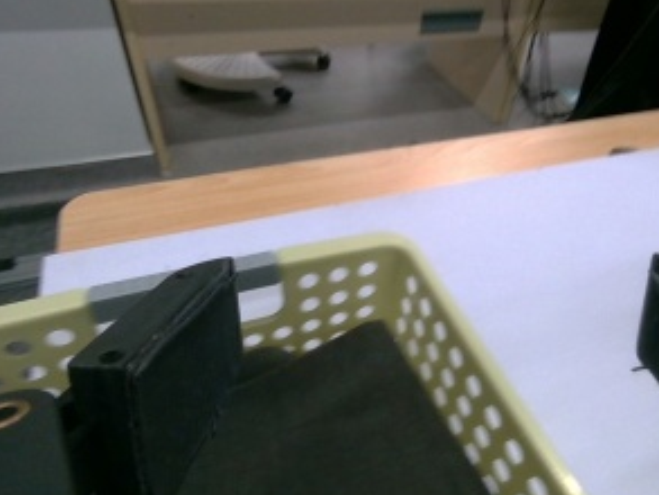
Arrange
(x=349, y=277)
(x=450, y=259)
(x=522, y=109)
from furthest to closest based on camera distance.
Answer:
(x=522, y=109) → (x=450, y=259) → (x=349, y=277)

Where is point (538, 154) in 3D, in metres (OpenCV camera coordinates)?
(0.223, -0.100, 0.498)

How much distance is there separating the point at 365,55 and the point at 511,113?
745 millimetres

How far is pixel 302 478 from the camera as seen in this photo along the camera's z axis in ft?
0.58

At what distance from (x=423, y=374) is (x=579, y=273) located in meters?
0.18

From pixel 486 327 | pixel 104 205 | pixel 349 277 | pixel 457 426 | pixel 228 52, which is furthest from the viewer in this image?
pixel 228 52

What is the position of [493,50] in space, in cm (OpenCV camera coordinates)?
(57.7, -69.3, 166.1)

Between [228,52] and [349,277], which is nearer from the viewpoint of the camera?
[349,277]

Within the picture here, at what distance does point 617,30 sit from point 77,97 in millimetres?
1444

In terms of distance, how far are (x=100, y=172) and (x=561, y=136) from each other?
1.24 meters

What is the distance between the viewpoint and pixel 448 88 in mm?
1947

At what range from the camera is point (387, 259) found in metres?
0.24

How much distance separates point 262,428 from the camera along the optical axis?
0.644 feet

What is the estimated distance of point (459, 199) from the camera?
40.7cm

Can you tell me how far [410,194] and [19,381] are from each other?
0.29 m

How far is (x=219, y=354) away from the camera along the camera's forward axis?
0.09 meters

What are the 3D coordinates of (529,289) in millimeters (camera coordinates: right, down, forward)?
(141, 29, 331)

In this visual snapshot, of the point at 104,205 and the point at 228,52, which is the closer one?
the point at 104,205

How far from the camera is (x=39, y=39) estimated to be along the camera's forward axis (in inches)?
45.43

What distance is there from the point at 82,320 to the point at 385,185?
294mm

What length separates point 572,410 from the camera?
0.860 ft

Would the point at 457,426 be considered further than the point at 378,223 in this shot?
No

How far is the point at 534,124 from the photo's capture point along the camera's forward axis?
1.72 meters
